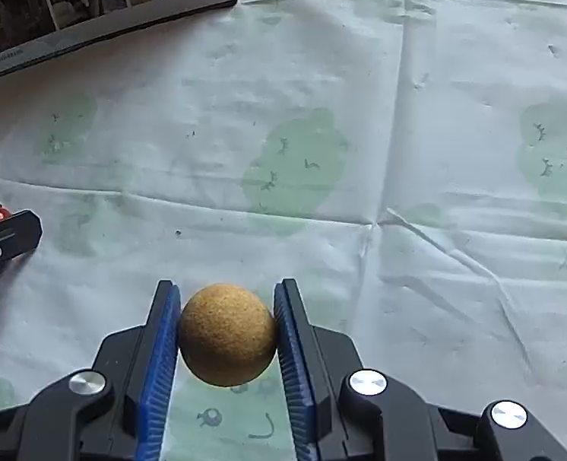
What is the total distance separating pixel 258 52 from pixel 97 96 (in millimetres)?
109

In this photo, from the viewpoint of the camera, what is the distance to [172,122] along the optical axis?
24.3cm

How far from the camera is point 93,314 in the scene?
178mm

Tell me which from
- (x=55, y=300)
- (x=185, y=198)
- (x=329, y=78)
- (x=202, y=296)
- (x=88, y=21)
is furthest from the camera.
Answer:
(x=88, y=21)

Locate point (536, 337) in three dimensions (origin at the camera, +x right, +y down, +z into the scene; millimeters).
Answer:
(87, 38, 141)

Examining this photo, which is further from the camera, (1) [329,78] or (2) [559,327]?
(1) [329,78]

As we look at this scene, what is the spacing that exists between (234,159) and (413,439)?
17.1cm

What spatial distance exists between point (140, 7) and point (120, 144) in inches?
5.82

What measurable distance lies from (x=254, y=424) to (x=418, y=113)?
0.511ft

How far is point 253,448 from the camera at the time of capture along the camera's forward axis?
0.139 metres

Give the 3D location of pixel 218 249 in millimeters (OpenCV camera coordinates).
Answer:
(-26, 8, 189)

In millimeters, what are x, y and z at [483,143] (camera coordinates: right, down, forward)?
(91, -37, 195)

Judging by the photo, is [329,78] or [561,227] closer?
[561,227]

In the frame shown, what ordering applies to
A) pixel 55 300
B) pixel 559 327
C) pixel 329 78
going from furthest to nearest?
pixel 329 78 → pixel 55 300 → pixel 559 327

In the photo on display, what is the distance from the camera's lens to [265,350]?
11.2cm

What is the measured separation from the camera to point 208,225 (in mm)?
198

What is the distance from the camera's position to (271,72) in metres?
0.255

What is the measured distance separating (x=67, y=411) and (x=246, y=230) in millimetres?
129

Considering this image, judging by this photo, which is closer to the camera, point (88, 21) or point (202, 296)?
point (202, 296)

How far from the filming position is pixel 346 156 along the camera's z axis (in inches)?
8.14

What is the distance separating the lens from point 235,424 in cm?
14.5

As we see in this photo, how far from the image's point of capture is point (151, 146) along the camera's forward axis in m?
0.235

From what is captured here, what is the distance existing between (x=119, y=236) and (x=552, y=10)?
0.296 m
